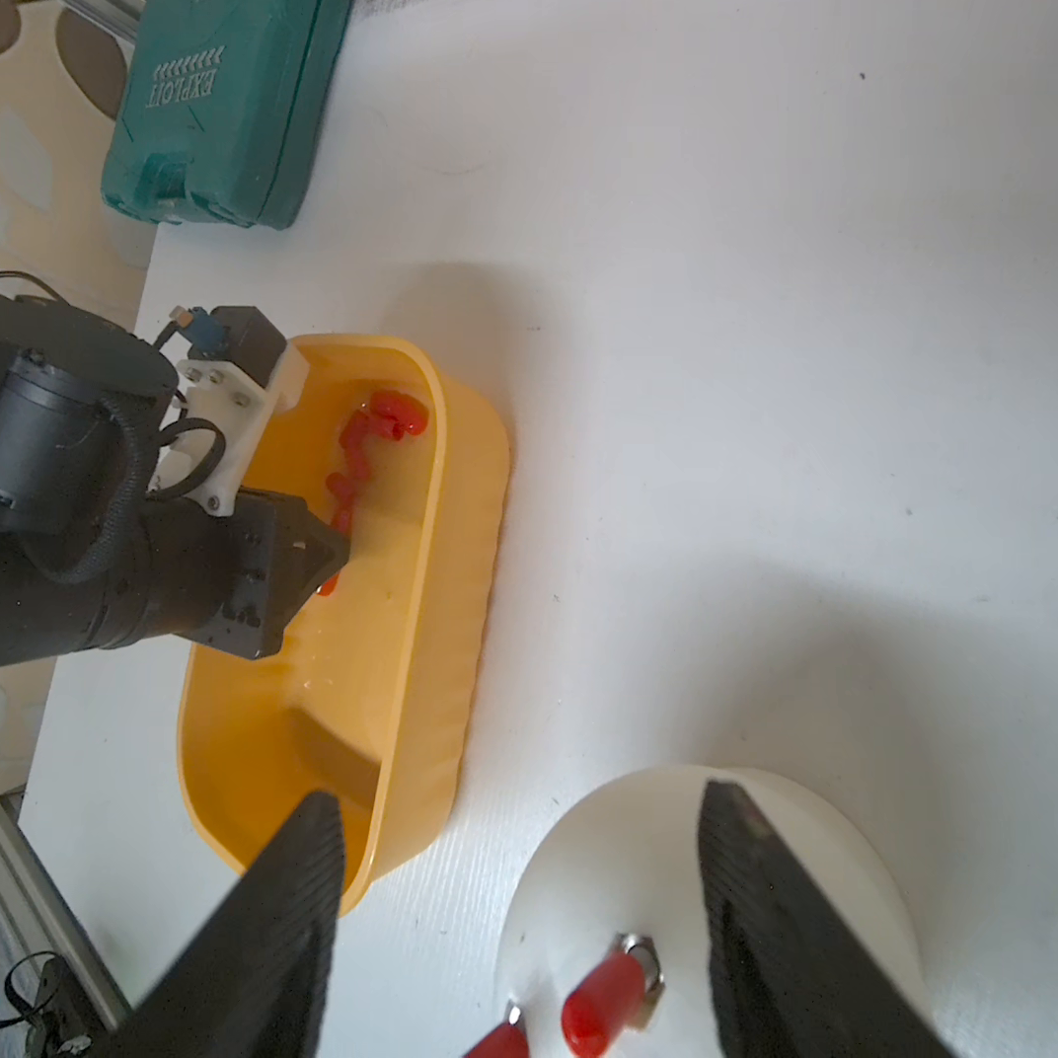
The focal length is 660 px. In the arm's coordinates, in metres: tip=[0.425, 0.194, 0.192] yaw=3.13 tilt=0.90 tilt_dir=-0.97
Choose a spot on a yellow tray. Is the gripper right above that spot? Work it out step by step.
Yellow tray: pixel (346, 715)
Where the gripper would land: (807, 708)
Offset right in the picture ≈ -0.249 m
Offset up in the picture ≈ -0.023 m
Picture right, in the arm's axes = (cos(yaw), sin(yaw)) = (cos(3.13), sin(3.13)) = (-1.000, 0.012)
Picture up, in the arm's axes = (-sin(yaw), cos(yaw)) = (-0.012, -1.000)
Move = offset right × picture right + offset up × picture up = -0.249 × (-1.000, 0.012) + (-0.023) × (-0.012, -1.000) = (0.249, 0.020) m
Goal = tip + move = (0.425, 0.194) + (0.249, 0.020) = (0.674, 0.214) m
Distance to move = √(0.249² + 0.020²) = 0.250 m
Lined up (within 0.02 m)? 0.250 ≥ 0.02, so no
